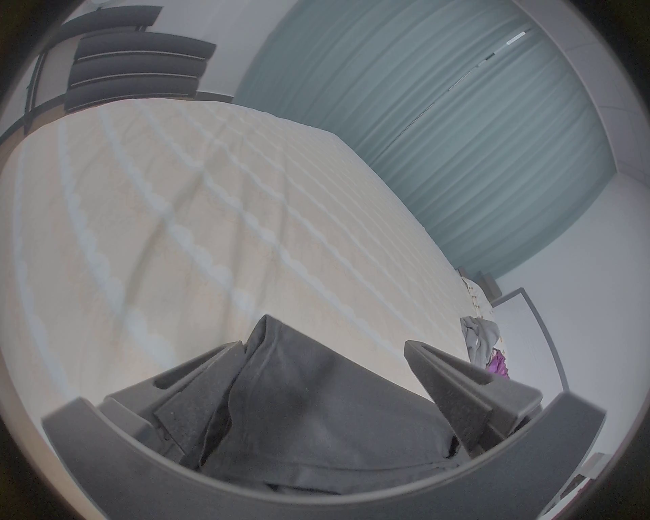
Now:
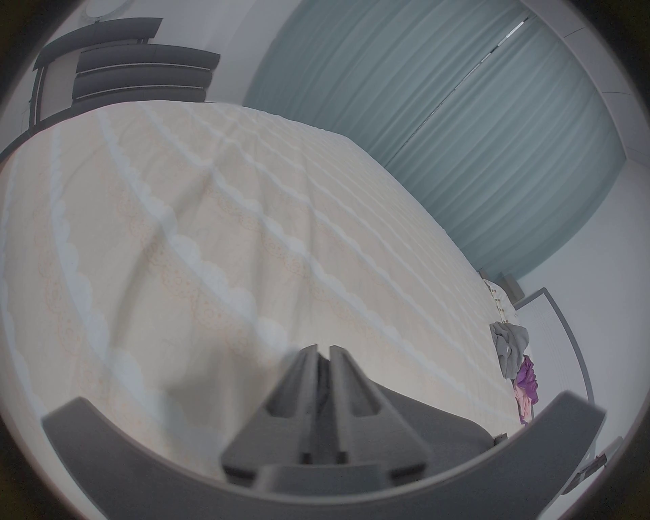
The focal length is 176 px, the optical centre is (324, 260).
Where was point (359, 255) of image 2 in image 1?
[324, 246]
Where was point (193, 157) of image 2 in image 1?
[186, 159]
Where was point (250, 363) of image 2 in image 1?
[226, 319]
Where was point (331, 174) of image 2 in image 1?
[310, 172]
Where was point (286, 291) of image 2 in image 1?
[257, 270]
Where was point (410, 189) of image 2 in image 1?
[395, 187]
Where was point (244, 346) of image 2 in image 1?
[222, 306]
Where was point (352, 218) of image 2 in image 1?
[323, 213]
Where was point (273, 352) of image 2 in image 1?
[244, 313]
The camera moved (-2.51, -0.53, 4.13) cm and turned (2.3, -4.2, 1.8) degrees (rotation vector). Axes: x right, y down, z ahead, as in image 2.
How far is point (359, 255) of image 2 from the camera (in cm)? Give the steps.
Match in image 1: (324, 246)
Lens distortion: small
Corrected for the turn = (324, 246) rotated by (-2.3, 4.2, -1.8) degrees = (337, 253)
Disparity in x = 337 - 359 = -22 px
Pixels from centre = 337 - 324 = 13 px
Depth = (focal length * move right - pixels from centre * move ahead) / disparity = (176 * (-2.51) - 13 * 4.13) / (-22) = (-441.76 - 53.69) / (-22) = -495.45 / (-22) = 22.5 cm
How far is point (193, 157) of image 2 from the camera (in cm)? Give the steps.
Match in image 1: (186, 159)
Lens distortion: too large to triangulate
Depth by eye ≈ 15.0 cm
